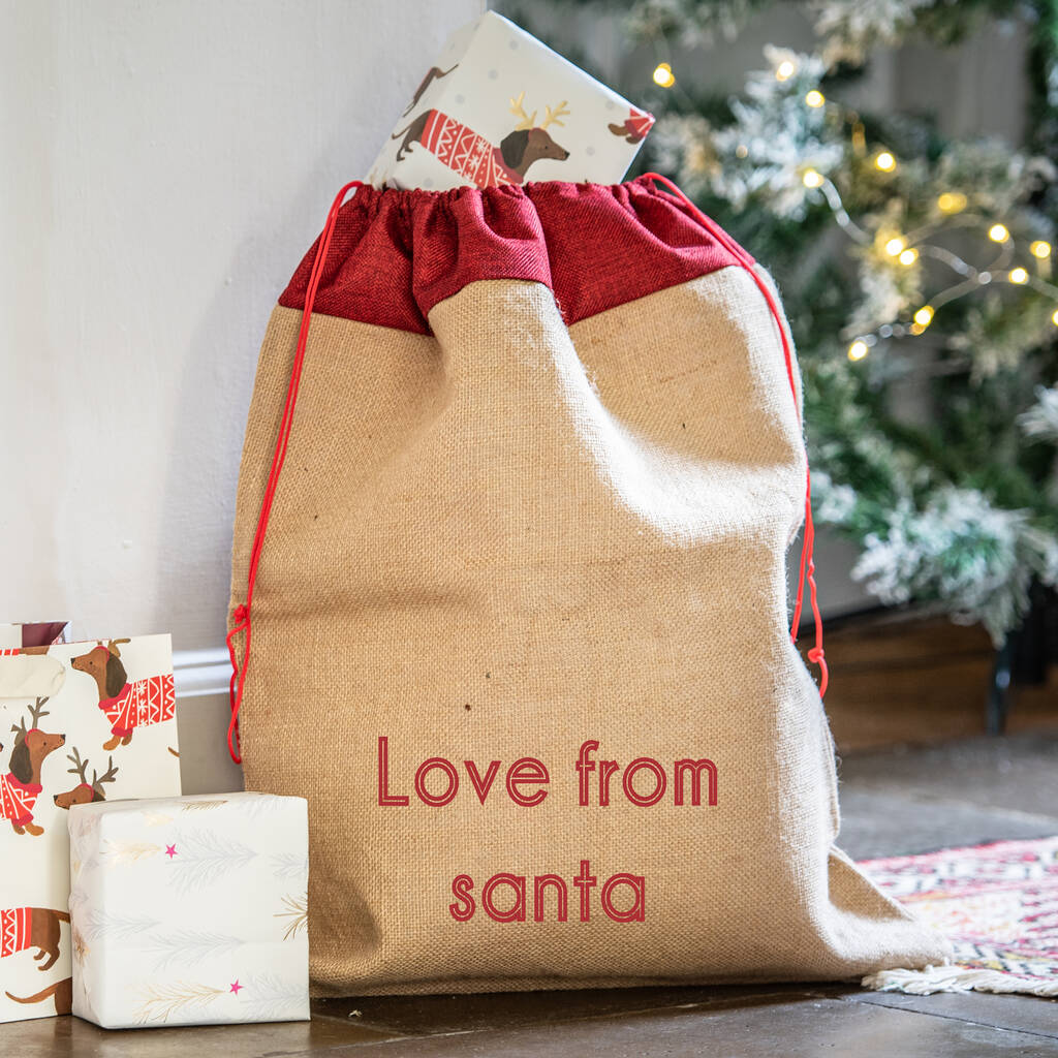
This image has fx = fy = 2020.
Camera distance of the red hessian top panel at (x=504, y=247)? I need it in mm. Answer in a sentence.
Measured from the camera, the red hessian top panel at (x=504, y=247) is 1525mm away.
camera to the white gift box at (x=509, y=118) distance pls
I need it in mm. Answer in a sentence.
The white gift box at (x=509, y=118) sits 1598mm from the camera.
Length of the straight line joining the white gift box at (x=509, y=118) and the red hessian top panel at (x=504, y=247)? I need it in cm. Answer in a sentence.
A string stretched from the white gift box at (x=509, y=118) to the red hessian top panel at (x=504, y=247) would measure 13.4cm.
